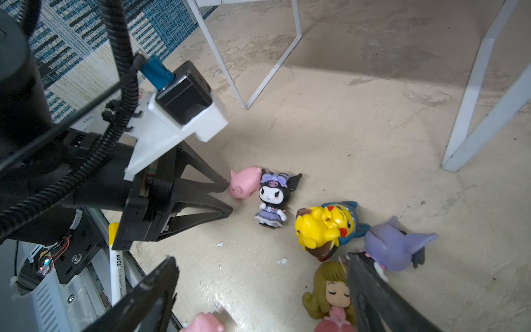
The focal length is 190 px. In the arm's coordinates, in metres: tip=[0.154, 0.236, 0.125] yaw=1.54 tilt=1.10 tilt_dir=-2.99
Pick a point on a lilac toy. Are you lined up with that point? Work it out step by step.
Lilac toy: pixel (395, 248)
Where the gripper would land if lowered straight down: (298, 284)
Gap right in the image ~ 0.083 m
Gap up in the image ~ 0.019 m
Image right, in the arm's axes = (cos(yaw), sin(yaw)) = (cos(1.54), sin(1.54)) = (0.031, 1.000)
Image up, in the arm's axes = (-sin(yaw), cos(yaw)) = (-1.000, 0.031)
Move = gap right * image right + gap up * image up = 0.083 * (0.031, 1.000) + 0.019 * (-1.000, 0.031) = (-0.016, 0.084) m
Target = tip + move = (0.154, 0.236) + (-0.016, 0.084) = (0.138, 0.320) m
Length of the move = sqrt((-0.016)**2 + 0.084**2) = 0.086 m
Lined up (within 0.02 m)? 0.086 >= 0.02, so no
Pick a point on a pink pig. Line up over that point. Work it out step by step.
Pink pig: pixel (246, 179)
Where the gripper would land if lowered straight down: (298, 284)
Gap right in the image ~ -0.050 m
Gap up in the image ~ 0.108 m
Image right, in the arm's axes = (cos(yaw), sin(yaw)) = (cos(1.54), sin(1.54)) = (0.031, 1.000)
Image up, in the arm's axes = (-sin(yaw), cos(yaw)) = (-1.000, 0.031)
Move = gap right * image right + gap up * image up = -0.050 * (0.031, 1.000) + 0.108 * (-1.000, 0.031) = (-0.110, -0.047) m
Target = tip + move = (0.154, 0.236) + (-0.110, -0.047) = (0.044, 0.189) m
Length of the move = sqrt((-0.110)**2 + (-0.047)**2) = 0.120 m
Lined up to begin with (within 0.02 m)? 0.120 >= 0.02, so no
